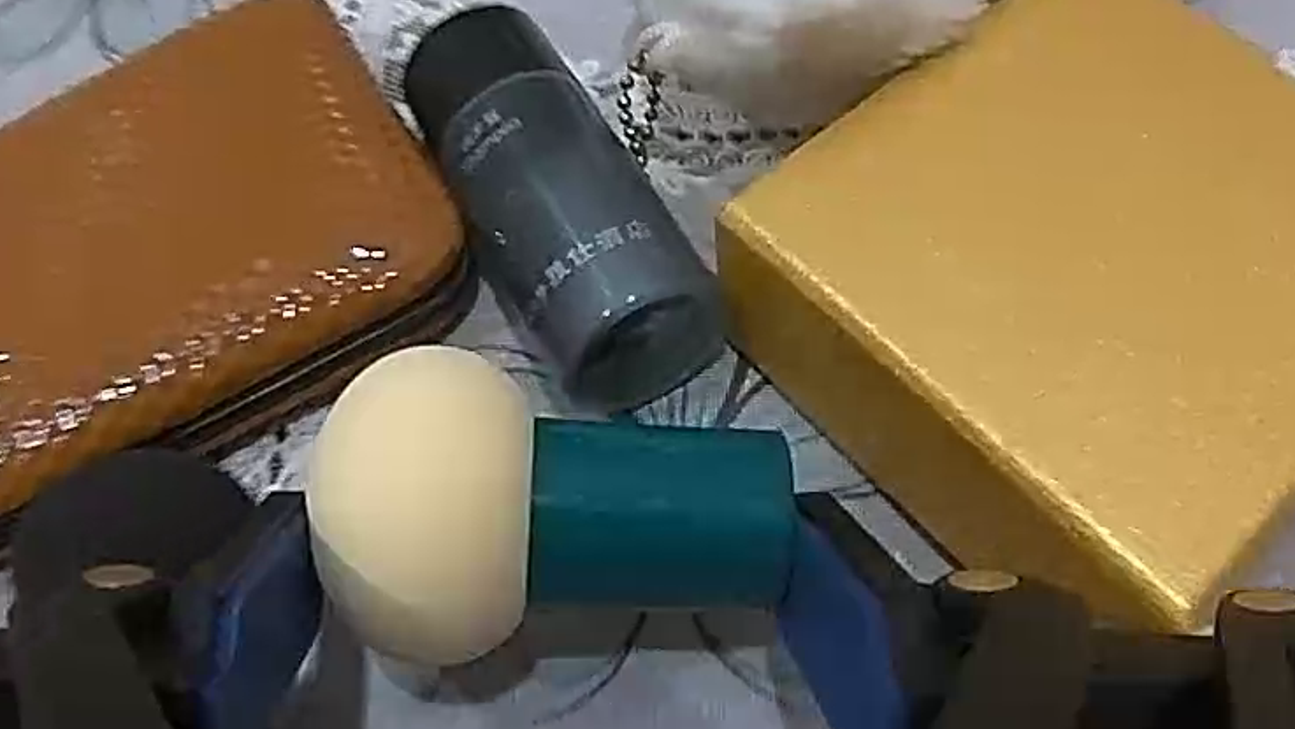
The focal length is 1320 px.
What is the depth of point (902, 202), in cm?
17.4
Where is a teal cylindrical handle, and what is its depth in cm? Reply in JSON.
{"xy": [542, 531], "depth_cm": 12.9}
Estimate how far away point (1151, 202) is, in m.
0.167
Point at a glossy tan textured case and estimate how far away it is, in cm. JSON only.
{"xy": [48, 292], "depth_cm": 20.3}
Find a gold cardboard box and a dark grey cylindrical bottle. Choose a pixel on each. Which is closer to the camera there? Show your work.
Gold cardboard box: pixel (1104, 264), depth ≈ 16.3 cm
Dark grey cylindrical bottle: pixel (566, 230), depth ≈ 18.7 cm
Comparison: 16.3 < 18.7
Closer: gold cardboard box
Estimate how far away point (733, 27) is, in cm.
18.6
